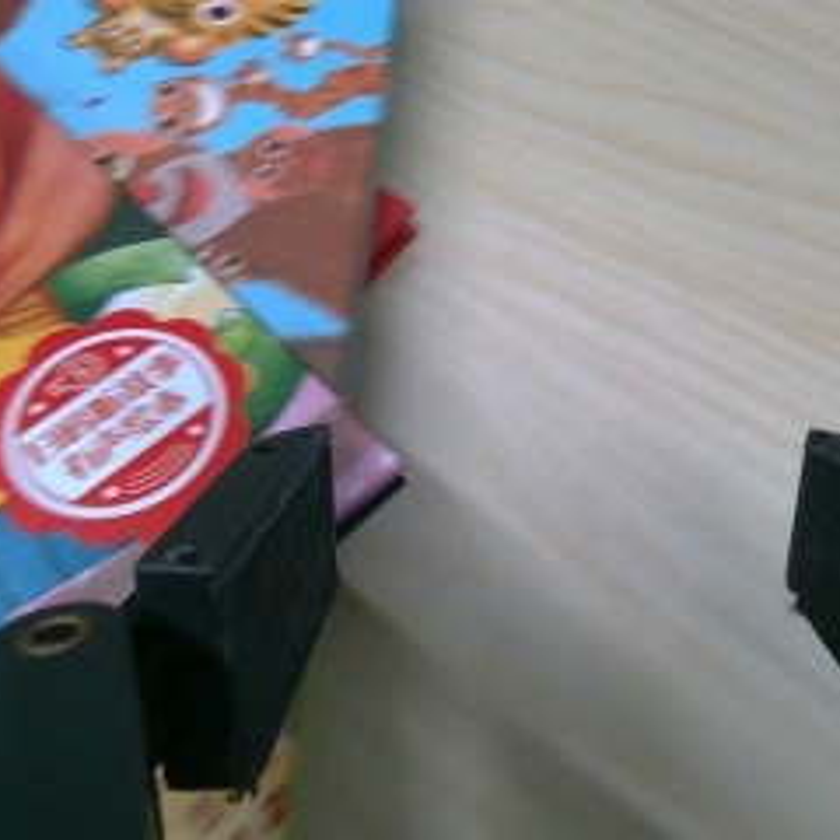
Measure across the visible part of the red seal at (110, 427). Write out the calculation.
Physical size ~ 3.9 cm
Opposite edges: (17, 521), (205, 333)
Size in the image = sqrt((205 - 17)**2 + (521 - 333)**2) = 266 px
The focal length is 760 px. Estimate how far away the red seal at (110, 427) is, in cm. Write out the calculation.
Depth = focal length * physical size / size in the image = 760 * 3.9 / 266 = 11.1 cm
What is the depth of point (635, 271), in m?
0.172
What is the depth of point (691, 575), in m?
0.140
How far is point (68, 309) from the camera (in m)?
0.123
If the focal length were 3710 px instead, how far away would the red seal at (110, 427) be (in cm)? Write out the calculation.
Depth = focal length * physical size / size in the image = 3710 * 3.9 / 266 = 54.4 cm
